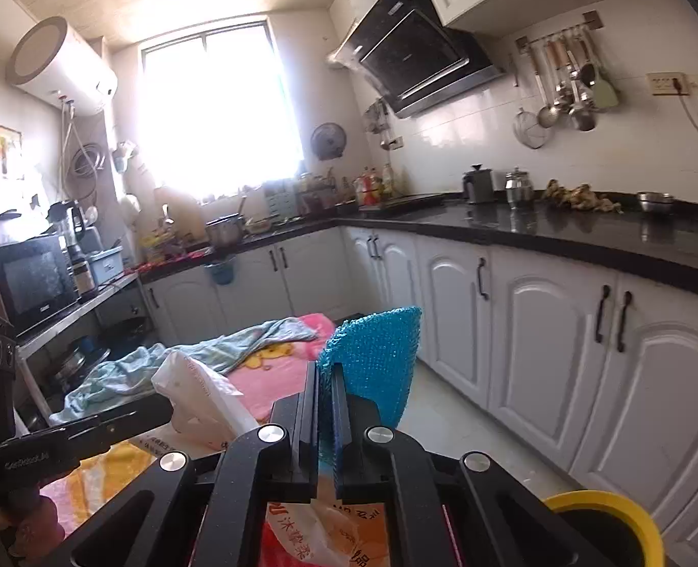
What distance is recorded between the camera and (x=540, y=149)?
1.025 metres

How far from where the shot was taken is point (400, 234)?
128.0cm

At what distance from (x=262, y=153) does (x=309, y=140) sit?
0.387m

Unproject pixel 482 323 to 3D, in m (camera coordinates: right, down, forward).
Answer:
(0.421, 0.120, 0.917)

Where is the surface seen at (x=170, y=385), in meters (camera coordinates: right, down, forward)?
(-0.101, 0.058, 0.150)

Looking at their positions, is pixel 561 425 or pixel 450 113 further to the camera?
pixel 450 113

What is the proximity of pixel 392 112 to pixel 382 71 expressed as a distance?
448 millimetres

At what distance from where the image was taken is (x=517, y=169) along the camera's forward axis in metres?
1.181

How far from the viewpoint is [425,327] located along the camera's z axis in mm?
1302

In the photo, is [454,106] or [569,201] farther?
[454,106]

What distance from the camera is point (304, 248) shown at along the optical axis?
74.34 inches

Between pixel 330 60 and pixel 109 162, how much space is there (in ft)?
6.085

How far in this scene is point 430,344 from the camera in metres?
1.298

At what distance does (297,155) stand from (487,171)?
4.990ft

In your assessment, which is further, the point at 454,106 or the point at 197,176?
the point at 197,176

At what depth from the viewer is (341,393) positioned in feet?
0.331

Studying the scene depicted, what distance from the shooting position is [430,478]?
61mm
